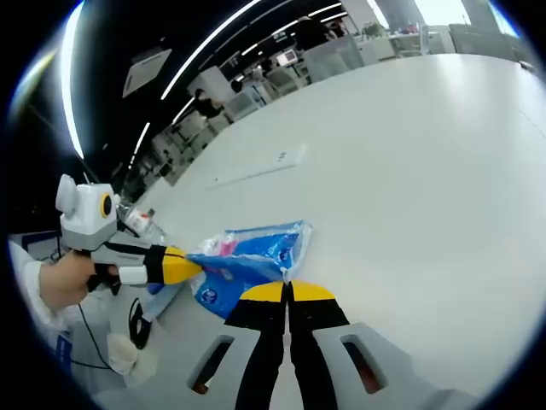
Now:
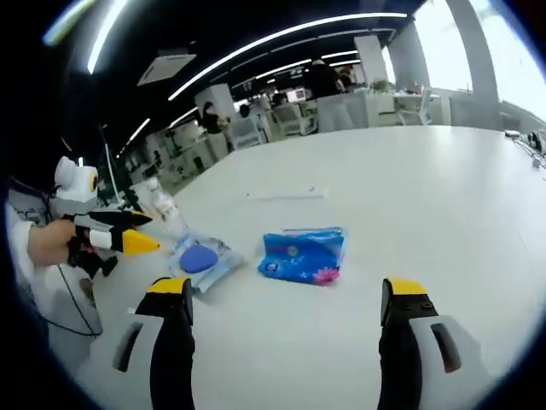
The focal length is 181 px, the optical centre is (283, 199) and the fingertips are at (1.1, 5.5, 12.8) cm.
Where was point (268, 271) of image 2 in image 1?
[206, 301]
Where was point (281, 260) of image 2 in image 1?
[217, 286]
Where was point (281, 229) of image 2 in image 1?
[228, 231]
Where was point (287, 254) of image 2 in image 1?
[224, 277]
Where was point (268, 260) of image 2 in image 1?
[207, 284]
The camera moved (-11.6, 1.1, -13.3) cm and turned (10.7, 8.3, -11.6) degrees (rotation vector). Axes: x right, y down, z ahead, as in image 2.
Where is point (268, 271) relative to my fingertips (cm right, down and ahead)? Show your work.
Match in image 1: (206, 301)
Lens distortion: too large to triangulate
Depth by eye: about 26.9 cm
Right of the camera: about -2.3 cm
Down from the camera: about 11.4 cm
Offset = (right, down, depth) - fingertips = (-2.3, 11.4, 26.9) - (1.1, 5.5, 12.8) = (-3.4, 5.9, 14.1) cm
Between the fingers? no
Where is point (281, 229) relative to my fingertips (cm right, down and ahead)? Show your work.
Match in image 1: (228, 231)
Lens distortion: small
With the camera's turn undone = (228, 231) rotated by (-10.7, -8.3, 11.6) degrees = (185, 254)
Parallax in x = 185 - 281 = -96 px
Pixels from centre = 185 - 283 = -98 px
Depth = (focal length * move right - pixels from centre * move ahead) / parallax = (181 * (-11.6) - (-98) * (-13.3)) / (-96) = (-2099.6 - 1303.4) / (-96) = -3403 / (-96) = 35.4 cm
Right of the camera: about -0.2 cm
Down from the camera: about 6.0 cm
Offset = (right, down, depth) - fingertips = (-0.2, 6.0, 35.4) - (1.1, 5.5, 12.8) = (-1.3, 0.5, 22.6) cm
Between the fingers? no
